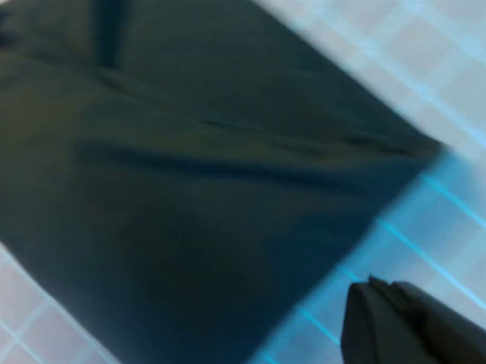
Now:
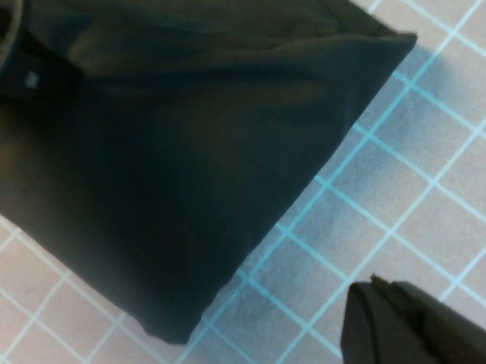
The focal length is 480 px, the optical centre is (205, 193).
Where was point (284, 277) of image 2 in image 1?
[303, 358]
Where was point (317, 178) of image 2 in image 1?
[340, 267]
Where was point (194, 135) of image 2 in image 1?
[226, 219]
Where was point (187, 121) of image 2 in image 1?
[219, 205]
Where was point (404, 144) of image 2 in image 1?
[426, 241]
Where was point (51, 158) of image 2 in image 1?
[90, 232]
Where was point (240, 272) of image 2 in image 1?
[261, 350]
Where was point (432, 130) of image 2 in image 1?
[452, 228]
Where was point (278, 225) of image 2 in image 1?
[298, 308]
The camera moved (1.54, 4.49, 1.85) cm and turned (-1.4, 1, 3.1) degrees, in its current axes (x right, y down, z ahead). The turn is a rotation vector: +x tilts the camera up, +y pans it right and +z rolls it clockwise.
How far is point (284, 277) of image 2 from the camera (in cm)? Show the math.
In image 1: (303, 358)
Lens distortion: small
Without the rotation = (303, 358) rotated by (1.4, -1, -3.1) degrees = (302, 339)
Parallax in y = 339 - 277 = 62 px
Pixels from centre = 339 - 193 = 146 px
Depth = (focal length × move down - pixels from centre × move ahead) / parallax = (480 × 4.49 - 146 × 1.85) / 62 = (2155.2 - 270.1) / 62 = 1885.1 / 62 = 30.4 cm
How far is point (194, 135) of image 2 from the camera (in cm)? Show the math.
In image 1: (226, 219)
Lens distortion: small
Without the rotation = (226, 219) rotated by (1.4, -1, -3.1) degrees = (219, 206)
Parallax in y = 206 - 135 = 71 px
Pixels from centre = 206 - 193 = 13 px
Depth = (focal length × move down - pixels from centre × move ahead) / parallax = (480 × 4.49 - 13 × 1.85) / 71 = (2155.2 - 24.05) / 71 = 2131.15 / 71 = 30.0 cm
